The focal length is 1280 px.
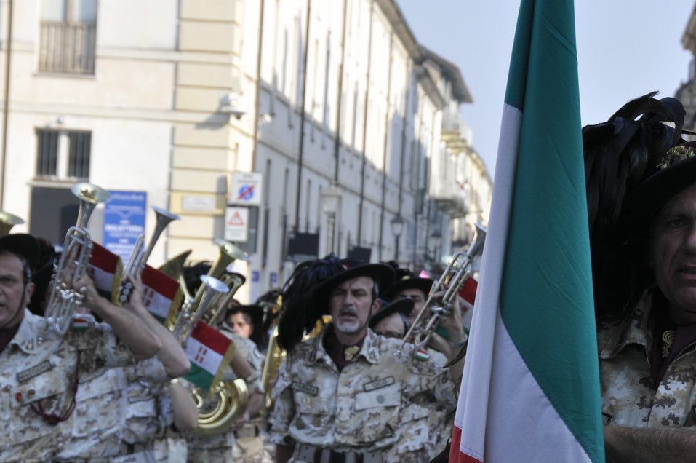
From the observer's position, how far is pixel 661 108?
125 inches

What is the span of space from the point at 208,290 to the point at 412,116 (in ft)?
189

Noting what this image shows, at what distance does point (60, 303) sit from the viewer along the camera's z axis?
6.13 metres

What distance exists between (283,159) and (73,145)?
901 cm

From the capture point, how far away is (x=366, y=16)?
47.7 meters

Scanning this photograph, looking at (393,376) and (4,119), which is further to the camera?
(4,119)

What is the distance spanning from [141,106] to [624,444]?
71.7 ft

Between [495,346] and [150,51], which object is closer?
[495,346]

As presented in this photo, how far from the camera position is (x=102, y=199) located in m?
6.26

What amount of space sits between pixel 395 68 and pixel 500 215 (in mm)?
54272

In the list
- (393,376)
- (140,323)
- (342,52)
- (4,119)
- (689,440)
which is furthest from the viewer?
(342,52)

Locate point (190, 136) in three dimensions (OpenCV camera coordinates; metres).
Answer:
(-2.89, -1.75, 23.95)

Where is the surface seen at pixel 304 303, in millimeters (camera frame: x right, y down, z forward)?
(-272, 453, 8055)

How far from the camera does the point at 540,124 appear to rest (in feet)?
9.46

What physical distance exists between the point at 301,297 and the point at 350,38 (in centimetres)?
3667

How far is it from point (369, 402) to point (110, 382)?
4.70ft

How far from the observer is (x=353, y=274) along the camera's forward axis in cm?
765

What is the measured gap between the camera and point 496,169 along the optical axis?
2.98 meters

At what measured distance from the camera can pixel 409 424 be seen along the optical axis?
289 inches

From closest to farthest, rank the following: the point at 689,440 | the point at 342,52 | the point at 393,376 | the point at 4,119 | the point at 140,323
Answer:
the point at 689,440 < the point at 140,323 < the point at 393,376 < the point at 4,119 < the point at 342,52

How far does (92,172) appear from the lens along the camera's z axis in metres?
23.8

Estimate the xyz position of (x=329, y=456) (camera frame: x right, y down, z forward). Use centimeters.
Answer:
(-11, 126, 717)
